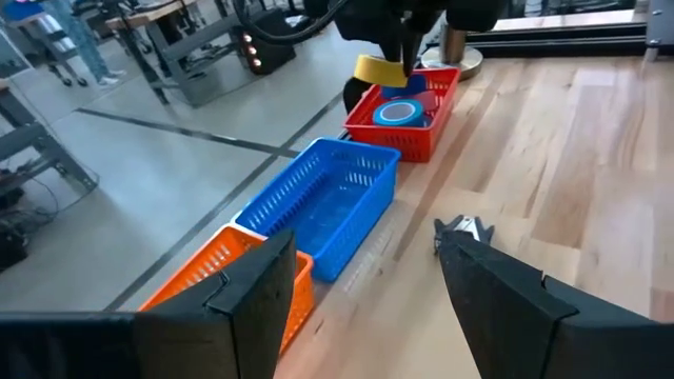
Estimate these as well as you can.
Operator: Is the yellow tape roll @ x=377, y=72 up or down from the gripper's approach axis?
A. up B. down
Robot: A. up
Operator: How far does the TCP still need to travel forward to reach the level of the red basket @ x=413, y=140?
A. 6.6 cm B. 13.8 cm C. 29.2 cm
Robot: C. 29.2 cm
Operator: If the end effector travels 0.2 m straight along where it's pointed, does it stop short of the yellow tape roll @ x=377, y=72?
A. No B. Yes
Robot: B. Yes
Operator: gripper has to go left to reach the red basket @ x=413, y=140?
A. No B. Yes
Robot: A. No
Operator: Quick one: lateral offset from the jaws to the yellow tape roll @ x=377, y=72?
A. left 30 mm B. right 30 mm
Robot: B. right 30 mm
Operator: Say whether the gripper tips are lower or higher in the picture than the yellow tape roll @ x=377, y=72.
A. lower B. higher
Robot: A. lower
